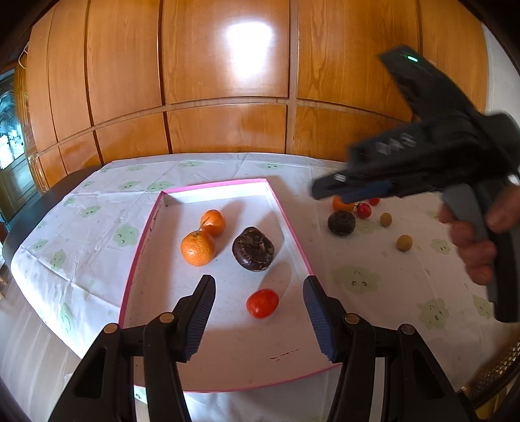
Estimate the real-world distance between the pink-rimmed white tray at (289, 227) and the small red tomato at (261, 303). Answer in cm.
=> About 10.6 cm.
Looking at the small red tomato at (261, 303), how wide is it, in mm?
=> About 30 mm.
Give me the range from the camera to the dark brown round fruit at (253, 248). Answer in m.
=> About 0.209 m.
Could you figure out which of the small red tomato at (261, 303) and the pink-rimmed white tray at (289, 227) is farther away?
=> The pink-rimmed white tray.
